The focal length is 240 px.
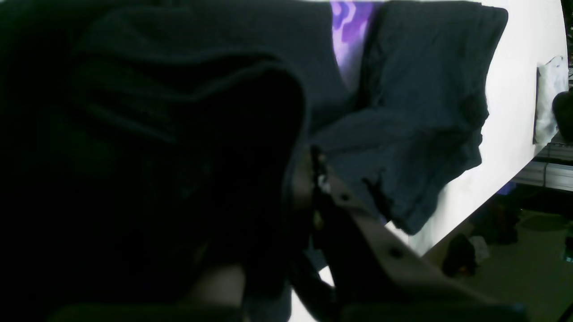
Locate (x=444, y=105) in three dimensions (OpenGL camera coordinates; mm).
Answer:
(165, 63, -260)

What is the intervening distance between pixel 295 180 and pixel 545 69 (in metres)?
0.69

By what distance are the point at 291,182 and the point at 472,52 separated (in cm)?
30.8

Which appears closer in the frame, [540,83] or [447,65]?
[447,65]

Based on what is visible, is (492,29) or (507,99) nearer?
(492,29)

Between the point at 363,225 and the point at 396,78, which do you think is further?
the point at 396,78

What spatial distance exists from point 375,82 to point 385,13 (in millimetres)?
58

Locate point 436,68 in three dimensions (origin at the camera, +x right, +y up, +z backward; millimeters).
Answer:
(146, 96, -244)

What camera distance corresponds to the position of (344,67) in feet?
0.57

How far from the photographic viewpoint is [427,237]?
1.052 feet

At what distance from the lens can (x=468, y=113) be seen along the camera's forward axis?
0.952 feet

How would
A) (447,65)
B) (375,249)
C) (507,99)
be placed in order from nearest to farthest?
(375,249) → (447,65) → (507,99)

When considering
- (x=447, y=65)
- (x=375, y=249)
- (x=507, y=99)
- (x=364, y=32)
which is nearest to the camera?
(x=375, y=249)

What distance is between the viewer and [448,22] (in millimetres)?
240

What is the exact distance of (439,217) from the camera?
0.33 meters

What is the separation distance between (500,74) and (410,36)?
280mm

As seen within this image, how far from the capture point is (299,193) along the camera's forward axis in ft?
0.30

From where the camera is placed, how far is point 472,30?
10.52 inches

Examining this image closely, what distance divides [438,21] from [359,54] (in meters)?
0.11

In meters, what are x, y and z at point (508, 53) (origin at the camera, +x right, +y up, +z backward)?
(0.351, 0.177, -0.386)

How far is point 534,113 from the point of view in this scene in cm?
52.5

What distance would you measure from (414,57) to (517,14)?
336 millimetres

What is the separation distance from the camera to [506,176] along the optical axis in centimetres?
47.4
